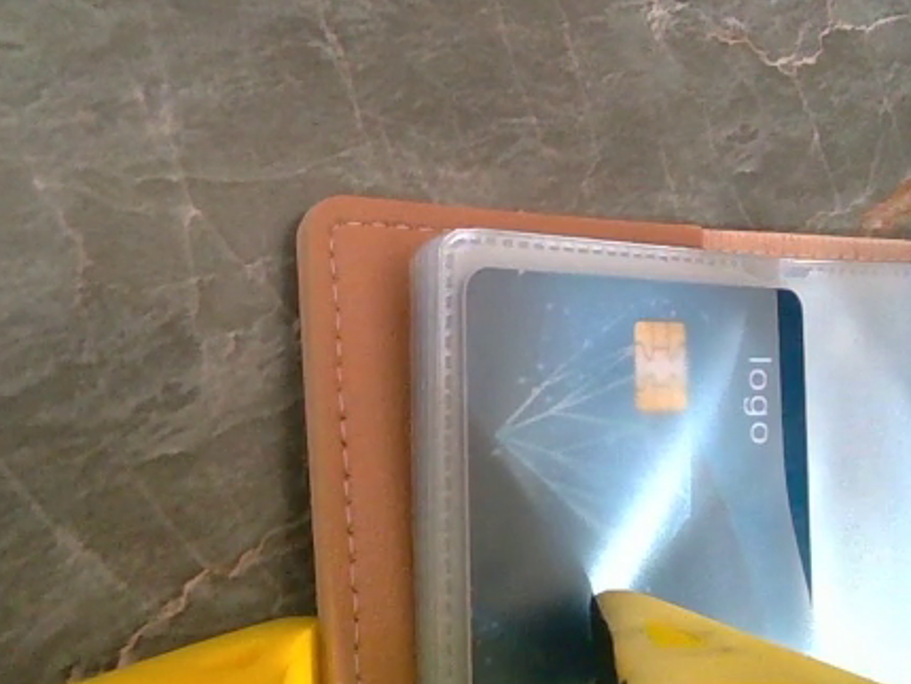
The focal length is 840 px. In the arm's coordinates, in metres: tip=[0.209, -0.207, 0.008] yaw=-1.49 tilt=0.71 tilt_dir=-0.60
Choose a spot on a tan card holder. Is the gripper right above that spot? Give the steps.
Tan card holder: pixel (359, 244)
Spot straight below the gripper: (464, 640)
Error right in the picture ≈ -0.011 m
Error up in the picture ≈ 0.045 m
Picture right, in the arm's axes = (cos(yaw), sin(yaw)) = (cos(-1.49), sin(-1.49)) = (0.081, -0.997)
Picture up, in the arm's axes = (-sin(yaw), cos(yaw)) = (0.997, 0.081)
Move = error right × picture right + error up × picture up = -0.011 × (0.081, -0.997) + 0.045 × (0.997, 0.081) = (0.044, 0.015) m
New position = tip + move = (0.209, -0.207) + (0.044, 0.015) = (0.253, -0.192) m
Distance to move = √(0.044² + 0.015²) = 0.046 m
Lined up (within 0.02 m)? 0.046 ≥ 0.02, so no
